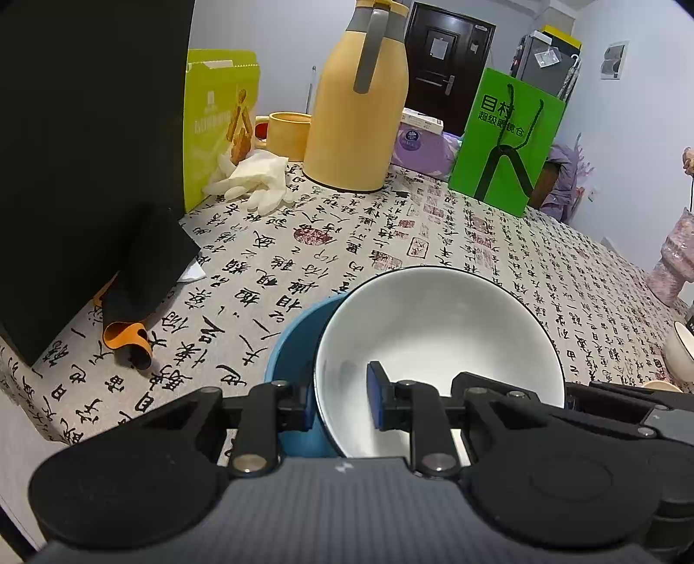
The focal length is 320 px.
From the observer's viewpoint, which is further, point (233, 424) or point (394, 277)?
point (394, 277)

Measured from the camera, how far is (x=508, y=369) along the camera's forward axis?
15.1 centimetres

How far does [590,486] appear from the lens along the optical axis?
40mm

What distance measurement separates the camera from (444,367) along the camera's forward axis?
0.168 metres

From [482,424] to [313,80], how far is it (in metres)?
2.961

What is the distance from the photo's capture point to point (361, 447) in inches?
5.05

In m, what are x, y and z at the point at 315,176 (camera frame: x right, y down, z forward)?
(-0.047, -0.178, 0.492)

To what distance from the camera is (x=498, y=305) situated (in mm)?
155

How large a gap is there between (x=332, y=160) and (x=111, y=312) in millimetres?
372

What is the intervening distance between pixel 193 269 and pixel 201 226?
86 mm

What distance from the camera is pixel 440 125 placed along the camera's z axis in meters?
0.567

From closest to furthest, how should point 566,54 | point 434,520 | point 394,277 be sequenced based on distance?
point 434,520 → point 394,277 → point 566,54

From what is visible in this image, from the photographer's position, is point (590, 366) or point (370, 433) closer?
point (370, 433)

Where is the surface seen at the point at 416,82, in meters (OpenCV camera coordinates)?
(1.004, -2.945, 3.898)

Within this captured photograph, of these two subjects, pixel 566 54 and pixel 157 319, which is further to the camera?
pixel 566 54

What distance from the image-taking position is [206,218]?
1.175 feet

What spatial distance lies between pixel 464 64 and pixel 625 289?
448.6cm

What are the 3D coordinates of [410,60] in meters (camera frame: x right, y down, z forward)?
(0.919, -3.246, 3.729)

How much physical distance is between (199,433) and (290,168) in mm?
514

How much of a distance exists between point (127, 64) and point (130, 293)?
0.646 feet

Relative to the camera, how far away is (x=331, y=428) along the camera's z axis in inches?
4.28

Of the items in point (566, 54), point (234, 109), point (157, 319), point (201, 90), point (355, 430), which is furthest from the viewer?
point (566, 54)

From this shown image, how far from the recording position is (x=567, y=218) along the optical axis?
1.131 m
